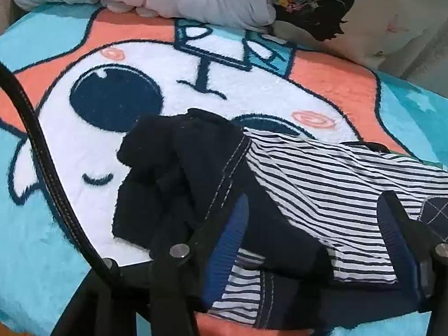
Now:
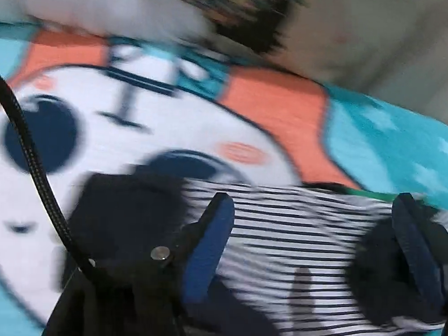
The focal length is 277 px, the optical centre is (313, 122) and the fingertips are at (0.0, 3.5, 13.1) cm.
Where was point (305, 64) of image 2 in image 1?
[358, 50]
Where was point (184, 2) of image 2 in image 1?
out of view
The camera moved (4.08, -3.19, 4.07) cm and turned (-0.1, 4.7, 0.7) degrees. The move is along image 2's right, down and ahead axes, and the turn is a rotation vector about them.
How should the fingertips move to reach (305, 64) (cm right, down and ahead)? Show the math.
Match in image 1: (358, 50)
Lens distortion: small
Without the rotation = (358, 50) rotated by (0.1, -4.7, -0.7) degrees = (334, 50)
Shift in x = 334 − 305 = 29 px
Pixels from centre = 334 − 313 = 21 px
Depth = (focal length × move right − pixels from centre × move ahead) ÷ shift = (277 × 4.08 − 21 × 4.07) ÷ 29 = (1130.16 − 85.47) ÷ 29 = 1044.69 ÷ 29 = 36.0 cm
Right of the camera ≈ -1.0 cm
Down from the camera ≈ -7.7 cm
From the fingertips = (right, down, depth) − fingertips = (-1.0, -7.7, 36.0) − (0.0, 3.5, 13.1) = (-1.0, -11.2, 22.9) cm
Between the fingers? no
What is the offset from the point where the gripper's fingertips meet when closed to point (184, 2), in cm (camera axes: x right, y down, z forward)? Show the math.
Match in image 1: out of view, so can't triangulate
Depth by eye ≈ 26.9 cm
Right of the camera ≈ -14.8 cm
Down from the camera ≈ -13.8 cm
From the fingertips = (right, down, depth) − fingertips = (-14.8, -13.8, 26.9) − (0.0, 3.5, 13.1) = (-14.8, -17.3, 13.8) cm
Between the fingers? no
